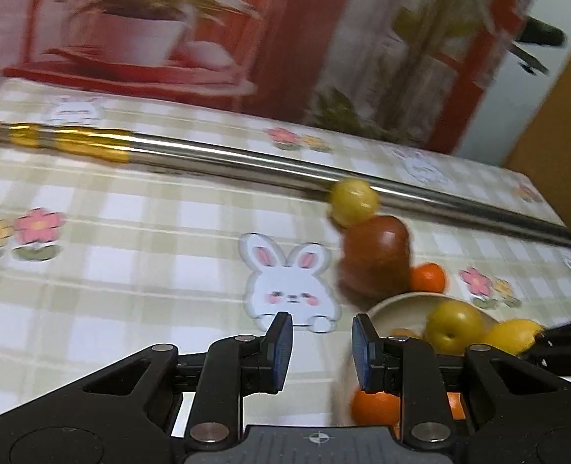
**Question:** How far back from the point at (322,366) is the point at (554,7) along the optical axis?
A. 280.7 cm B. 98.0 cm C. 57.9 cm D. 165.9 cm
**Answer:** C. 57.9 cm

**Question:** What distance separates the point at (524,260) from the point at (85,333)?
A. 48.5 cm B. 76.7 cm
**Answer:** A. 48.5 cm

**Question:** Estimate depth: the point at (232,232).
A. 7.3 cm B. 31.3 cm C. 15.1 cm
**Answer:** B. 31.3 cm

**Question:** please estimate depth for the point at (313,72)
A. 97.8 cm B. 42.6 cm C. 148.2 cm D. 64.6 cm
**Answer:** D. 64.6 cm

